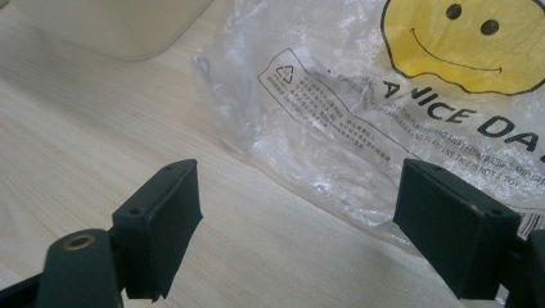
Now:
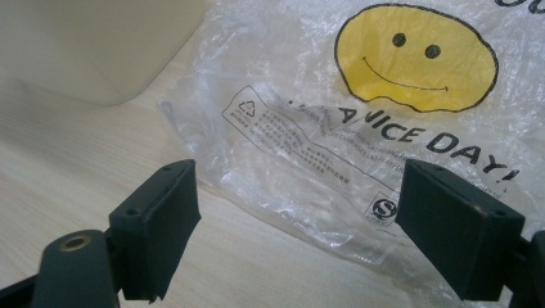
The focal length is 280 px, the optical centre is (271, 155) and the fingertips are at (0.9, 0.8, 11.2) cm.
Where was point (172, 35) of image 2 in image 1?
out of view
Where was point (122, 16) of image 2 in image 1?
out of view
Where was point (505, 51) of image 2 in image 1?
out of view
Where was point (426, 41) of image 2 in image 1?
[484, 15]
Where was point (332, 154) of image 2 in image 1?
[375, 129]
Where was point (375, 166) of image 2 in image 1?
[421, 145]
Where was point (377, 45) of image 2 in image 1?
[428, 16]
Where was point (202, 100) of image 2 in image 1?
[238, 60]
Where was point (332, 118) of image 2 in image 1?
[375, 92]
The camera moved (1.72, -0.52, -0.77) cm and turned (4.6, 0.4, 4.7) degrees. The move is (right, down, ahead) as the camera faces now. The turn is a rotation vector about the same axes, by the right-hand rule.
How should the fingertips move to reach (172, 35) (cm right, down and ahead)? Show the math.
In image 1: out of view, so can't triangulate
Depth ≈ 22.3 cm
Right of the camera = (x - centre x) × depth / focal length = (172 - 271) × 22.3 / 280 = -7.9 cm
Down from the camera = (y - centre y) × depth / focal length = (35 - 155) × 22.3 / 280 = -9.6 cm
From the fingertips = (right, down, depth) - fingertips = (-7.9, -9.6, 22.3) - (0.9, 0.8, 11.2) = (-8.8, -10.4, 11.1) cm
Between the fingers? no
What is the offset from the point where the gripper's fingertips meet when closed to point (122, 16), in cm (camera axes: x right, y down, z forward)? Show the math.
In image 1: out of view, so can't triangulate
Depth ≈ 17.6 cm
Right of the camera ≈ -9.5 cm
Down from the camera ≈ -8.9 cm
From the fingertips = (right, down, depth) - fingertips = (-9.5, -8.9, 17.6) - (0.9, 0.8, 11.2) = (-10.4, -9.7, 6.4) cm
Between the fingers? no
